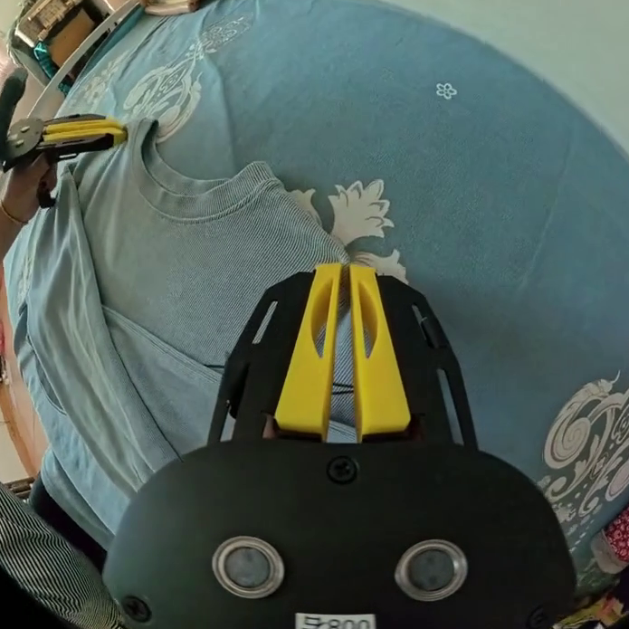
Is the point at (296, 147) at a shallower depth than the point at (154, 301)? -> yes
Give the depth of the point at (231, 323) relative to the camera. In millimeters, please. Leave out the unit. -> 270
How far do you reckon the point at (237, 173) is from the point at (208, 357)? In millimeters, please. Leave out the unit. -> 215
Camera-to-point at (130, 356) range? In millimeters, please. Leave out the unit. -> 298
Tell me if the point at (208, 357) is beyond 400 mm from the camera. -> no
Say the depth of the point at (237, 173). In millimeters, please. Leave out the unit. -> 267
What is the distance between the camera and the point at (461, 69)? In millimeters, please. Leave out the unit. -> 195
